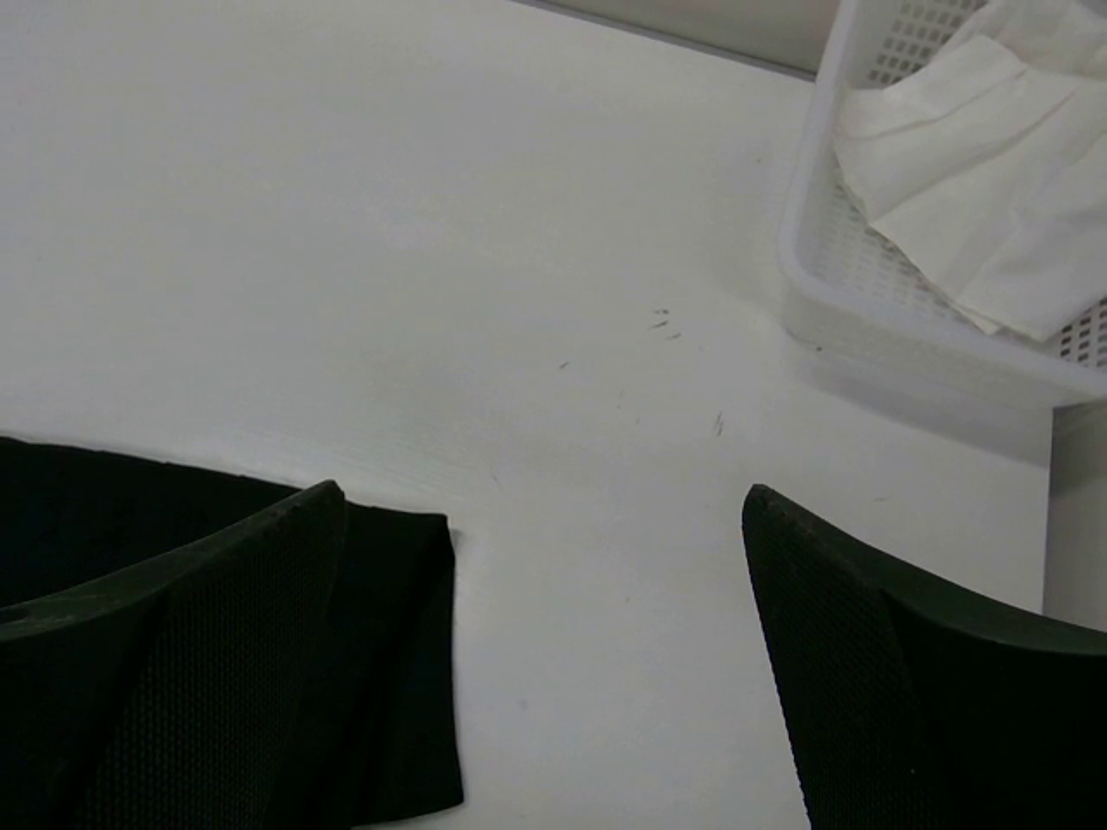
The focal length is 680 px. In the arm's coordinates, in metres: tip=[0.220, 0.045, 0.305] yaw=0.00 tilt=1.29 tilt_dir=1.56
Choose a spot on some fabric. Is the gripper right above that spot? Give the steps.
Fabric: at (371, 756)
Going straight down, the gripper lands at: (549, 634)
Offset right in the picture ~ -0.100 m
Offset up in the picture ~ -0.068 m
Picture right, in the arm's axes = (cos(yaw), sin(yaw)) = (cos(0.00), sin(0.00)) = (1.000, 0.000)
Picture up, in the arm's axes = (-sin(yaw), cos(yaw)) = (0.000, 1.000)
Move = offset right * picture right + offset up * picture up = -0.100 * (1.000, 0.000) + (-0.068) * (0.000, 1.000) = (-0.100, -0.068) m
Goal = tip + move = (0.220, 0.045) + (-0.100, -0.068) = (0.120, -0.023) m
Length of the move = sqrt((-0.100)**2 + (-0.068)**2) = 0.121 m
Lined up (within 0.02 m)? 0.121 >= 0.02, so no
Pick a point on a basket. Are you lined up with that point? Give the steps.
Basket: at (858, 301)
Going straight down, the gripper lands at: (549, 634)
Offset right in the picture ~ 0.180 m
Offset up in the picture ~ 0.177 m
Picture right, in the arm's axes = (cos(yaw), sin(yaw)) = (cos(0.00), sin(0.00)) = (1.000, 0.000)
Picture up, in the arm's axes = (-sin(yaw), cos(yaw)) = (0.000, 1.000)
Move = offset right * picture right + offset up * picture up = 0.180 * (1.000, 0.000) + 0.177 * (0.000, 1.000) = (0.180, 0.177) m
Goal = tip + move = (0.220, 0.045) + (0.180, 0.177) = (0.400, 0.222) m
Length of the move = sqrt(0.180**2 + 0.177**2) = 0.252 m
Lined up (within 0.02 m)? 0.252 >= 0.02, so no
